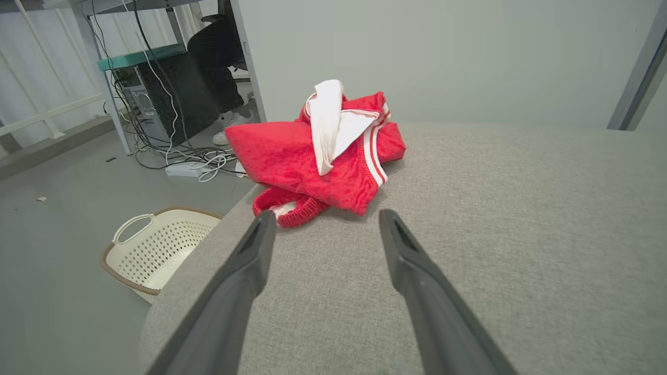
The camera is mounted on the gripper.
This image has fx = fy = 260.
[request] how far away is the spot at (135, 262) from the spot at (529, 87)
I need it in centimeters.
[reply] 110.3
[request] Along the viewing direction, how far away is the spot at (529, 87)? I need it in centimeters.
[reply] 62.3
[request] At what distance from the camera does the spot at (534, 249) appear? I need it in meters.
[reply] 0.205
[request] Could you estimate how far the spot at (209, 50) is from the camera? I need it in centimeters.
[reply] 121.3
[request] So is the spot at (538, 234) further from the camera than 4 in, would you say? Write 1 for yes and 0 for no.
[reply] 1
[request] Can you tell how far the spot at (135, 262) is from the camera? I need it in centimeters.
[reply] 66.2
